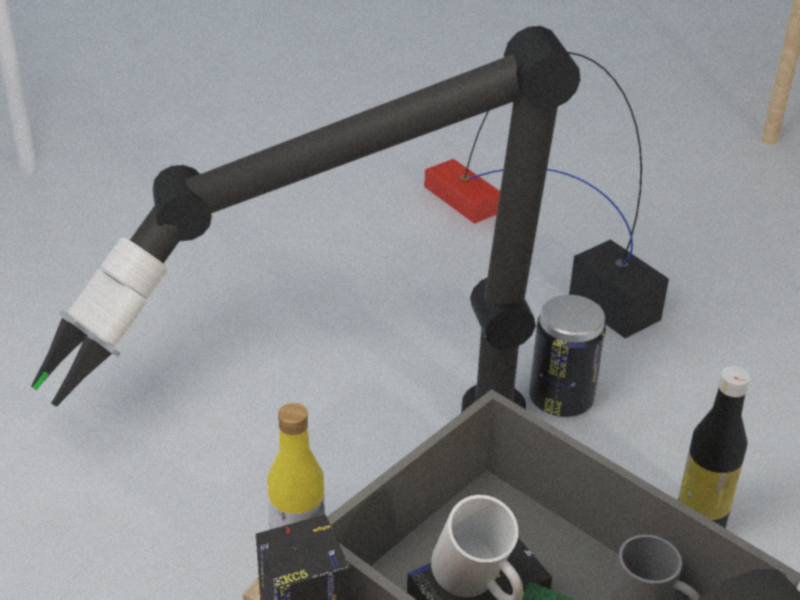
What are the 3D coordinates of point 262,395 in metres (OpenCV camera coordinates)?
(-0.178, 0.124, 1.635)

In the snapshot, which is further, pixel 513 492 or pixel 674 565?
pixel 513 492

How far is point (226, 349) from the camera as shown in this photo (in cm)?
170.5

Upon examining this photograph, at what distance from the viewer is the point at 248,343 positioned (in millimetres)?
1716

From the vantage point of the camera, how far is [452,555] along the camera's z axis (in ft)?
4.07

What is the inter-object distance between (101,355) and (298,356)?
0.35 meters

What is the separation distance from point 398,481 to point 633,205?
80.9 cm

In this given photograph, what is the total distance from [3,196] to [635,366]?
1.01 metres

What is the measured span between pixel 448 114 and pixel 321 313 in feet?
1.72

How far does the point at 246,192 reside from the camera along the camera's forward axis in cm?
140.4

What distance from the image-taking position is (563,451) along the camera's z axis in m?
1.42

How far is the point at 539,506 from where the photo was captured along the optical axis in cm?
148.9

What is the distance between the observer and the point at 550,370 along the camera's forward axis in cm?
156.9

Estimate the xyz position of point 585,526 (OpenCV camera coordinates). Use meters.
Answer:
(0.213, 0.260, 1.452)

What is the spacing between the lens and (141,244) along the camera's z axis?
4.652 feet

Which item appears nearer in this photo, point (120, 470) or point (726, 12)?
point (120, 470)

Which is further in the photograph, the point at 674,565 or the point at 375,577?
the point at 674,565

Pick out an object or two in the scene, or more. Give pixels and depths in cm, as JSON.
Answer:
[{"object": "bottle", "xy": [717, 451], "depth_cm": 136.7}]
